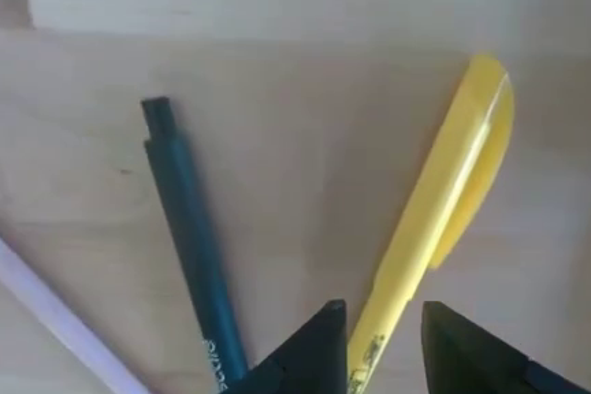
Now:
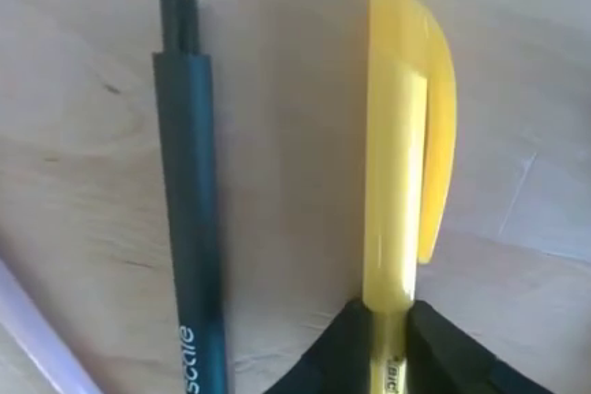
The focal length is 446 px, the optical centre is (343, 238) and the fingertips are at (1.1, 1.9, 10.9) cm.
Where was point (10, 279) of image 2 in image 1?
[61, 306]
